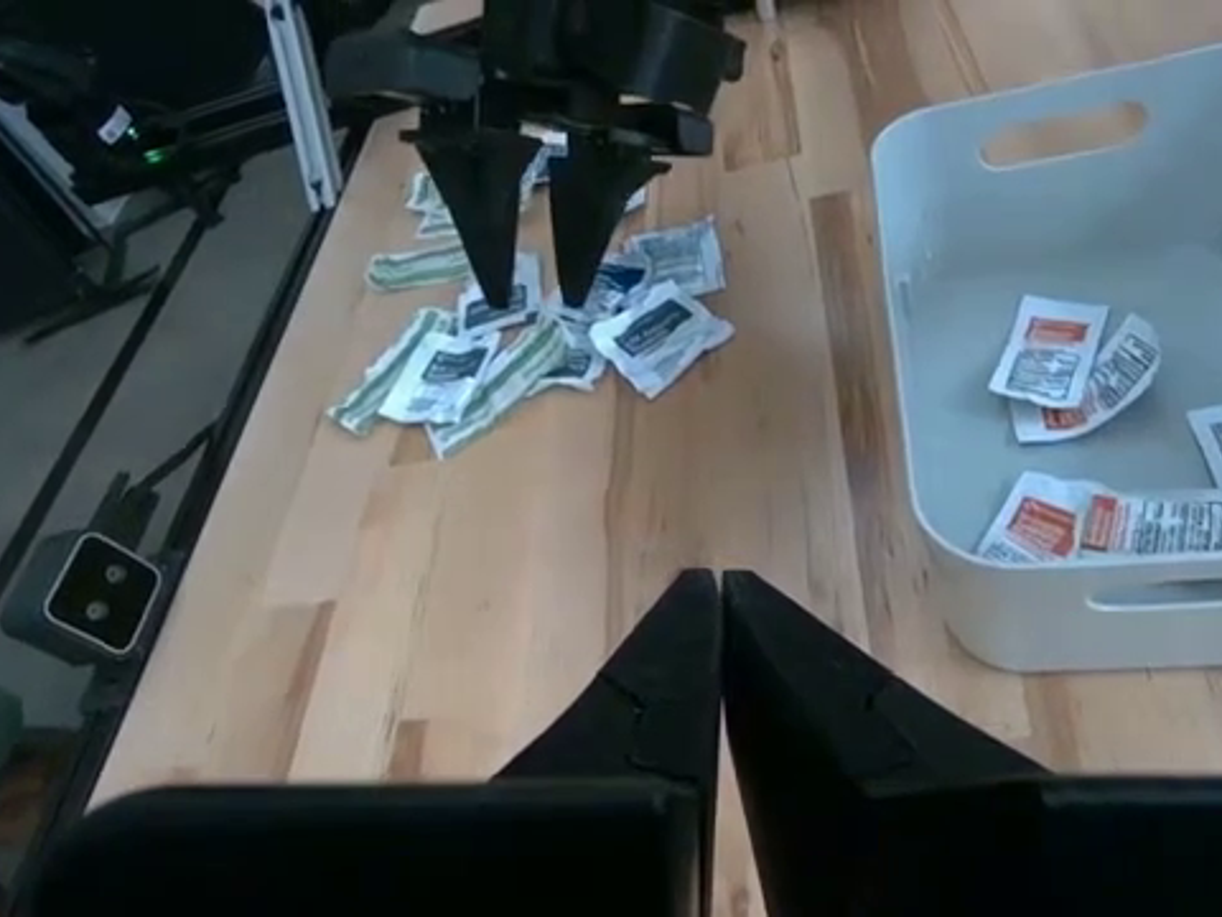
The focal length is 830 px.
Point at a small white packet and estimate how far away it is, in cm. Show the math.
Location: (1129, 357)
Edges: (1018, 441), (1157, 341)
Size in the image = sqrt((1157 - 1018)^2 + (441 - 341)^2) = 171 px
Real size: about 6.4 cm
Distance = focal length * real size / size in the image = 830 * 6.4 / 171 = 31.1 cm
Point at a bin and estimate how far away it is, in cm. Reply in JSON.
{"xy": [1179, 227], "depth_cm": 32.4}
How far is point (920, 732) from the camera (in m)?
0.064
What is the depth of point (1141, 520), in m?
0.265
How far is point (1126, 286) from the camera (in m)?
0.326
